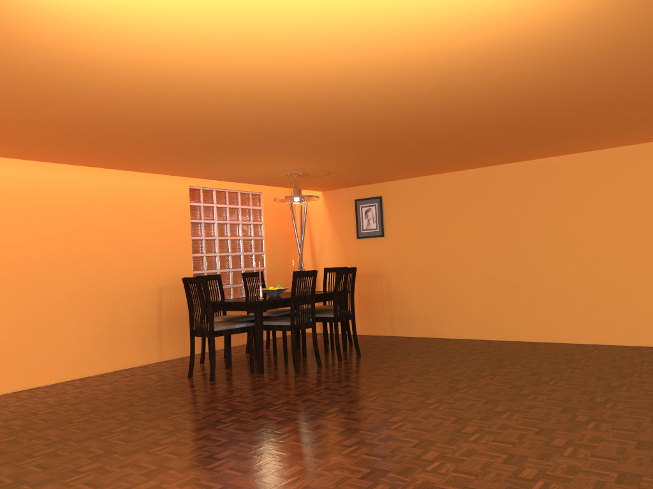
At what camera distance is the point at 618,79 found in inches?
114

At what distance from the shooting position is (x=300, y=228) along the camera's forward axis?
6.81m

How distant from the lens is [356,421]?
302 cm

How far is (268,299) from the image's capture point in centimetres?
469

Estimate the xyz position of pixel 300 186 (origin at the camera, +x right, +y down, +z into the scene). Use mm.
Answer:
(-295, -643, 6304)

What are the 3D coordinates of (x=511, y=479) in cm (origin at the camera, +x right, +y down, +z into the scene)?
(70, 89, 214)

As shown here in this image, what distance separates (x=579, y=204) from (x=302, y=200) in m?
2.53

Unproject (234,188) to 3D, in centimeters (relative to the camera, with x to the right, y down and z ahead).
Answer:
(-102, -63, 628)

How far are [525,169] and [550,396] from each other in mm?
2666

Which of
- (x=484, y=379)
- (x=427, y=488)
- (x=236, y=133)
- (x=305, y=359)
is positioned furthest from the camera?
(x=305, y=359)

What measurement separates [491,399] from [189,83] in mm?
2410

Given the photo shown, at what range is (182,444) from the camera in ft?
9.18

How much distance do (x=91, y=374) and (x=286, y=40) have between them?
12.3 feet

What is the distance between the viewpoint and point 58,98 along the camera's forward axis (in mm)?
2706

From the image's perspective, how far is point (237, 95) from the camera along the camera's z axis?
2.82 meters

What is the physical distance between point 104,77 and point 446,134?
236 centimetres

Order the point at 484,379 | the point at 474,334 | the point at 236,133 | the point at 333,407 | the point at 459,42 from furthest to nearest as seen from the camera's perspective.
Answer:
the point at 474,334 → the point at 484,379 → the point at 236,133 → the point at 333,407 → the point at 459,42

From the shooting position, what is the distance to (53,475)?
96.7 inches

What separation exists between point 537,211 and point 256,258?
3.07 m

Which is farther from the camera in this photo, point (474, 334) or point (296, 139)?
point (474, 334)

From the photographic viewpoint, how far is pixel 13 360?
4321mm

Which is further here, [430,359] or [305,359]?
[305,359]

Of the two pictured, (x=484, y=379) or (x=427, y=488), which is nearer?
(x=427, y=488)
